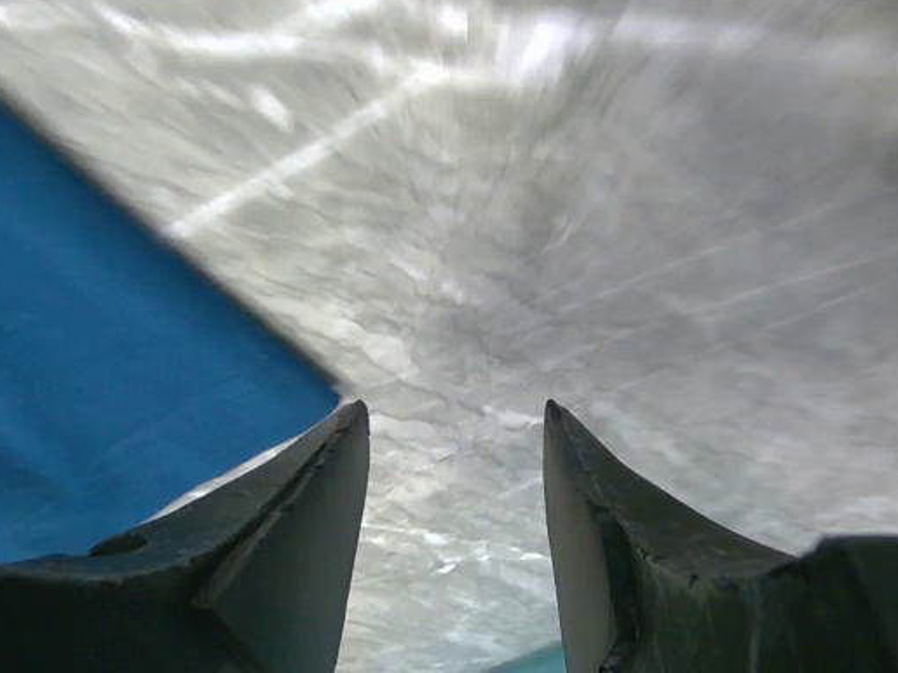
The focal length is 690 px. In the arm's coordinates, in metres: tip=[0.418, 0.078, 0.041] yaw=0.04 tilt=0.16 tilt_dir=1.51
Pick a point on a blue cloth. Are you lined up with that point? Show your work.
Blue cloth: at (86, 380)
Where the gripper would land: (455, 323)
Error right in the picture ≈ -0.098 m
Error up in the picture ≈ -0.014 m
Picture right, in the arm's axes = (cos(yaw), sin(yaw)) = (cos(0.04), sin(0.04)) = (0.999, 0.040)
Picture up, in the arm's axes = (-sin(yaw), cos(yaw)) = (-0.040, 0.999)
Move = error right × picture right + error up × picture up = -0.098 × (0.999, 0.040) + (-0.014) × (-0.040, 0.999) = (-0.097, -0.018) m
New position = tip + move = (0.418, 0.078) + (-0.097, -0.018) = (0.321, 0.060) m
Distance to move = √((-0.097)² + (-0.018)²) = 0.099 m
Lined up (within 0.02 m)? 0.099 ≥ 0.02, so no
